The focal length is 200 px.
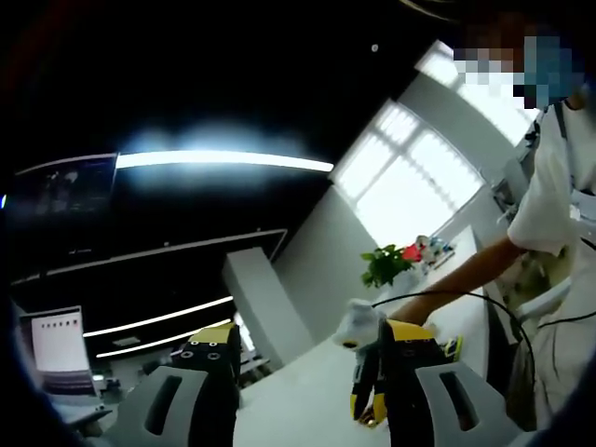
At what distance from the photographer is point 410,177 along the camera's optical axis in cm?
227.2

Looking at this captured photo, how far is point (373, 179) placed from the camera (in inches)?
104.75

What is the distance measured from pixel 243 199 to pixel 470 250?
9.185ft

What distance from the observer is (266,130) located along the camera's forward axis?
2.102 metres

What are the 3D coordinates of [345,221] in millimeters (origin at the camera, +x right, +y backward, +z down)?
(577, -3020, -214)

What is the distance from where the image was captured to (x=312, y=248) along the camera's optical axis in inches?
139.68

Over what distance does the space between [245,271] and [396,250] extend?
8.573 ft

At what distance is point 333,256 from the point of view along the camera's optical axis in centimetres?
322.5

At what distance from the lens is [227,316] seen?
493.7cm

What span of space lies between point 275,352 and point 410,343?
2.990 m

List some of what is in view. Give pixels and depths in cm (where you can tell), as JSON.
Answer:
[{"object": "red bloom", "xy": [411, 252], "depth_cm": 167.5}, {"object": "bright windows", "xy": [420, 177]}, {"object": "black cable", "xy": [467, 293]}]

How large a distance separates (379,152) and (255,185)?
185.2 centimetres

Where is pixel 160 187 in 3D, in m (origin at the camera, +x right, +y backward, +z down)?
(-1.804, -1.876, -0.580)

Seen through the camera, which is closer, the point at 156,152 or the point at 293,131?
the point at 156,152

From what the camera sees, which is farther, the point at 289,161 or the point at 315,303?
the point at 315,303

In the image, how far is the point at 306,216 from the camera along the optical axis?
3588 mm

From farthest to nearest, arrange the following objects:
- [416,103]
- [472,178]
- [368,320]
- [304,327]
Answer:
[304,327]
[416,103]
[472,178]
[368,320]

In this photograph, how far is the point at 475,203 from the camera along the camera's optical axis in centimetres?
167.5
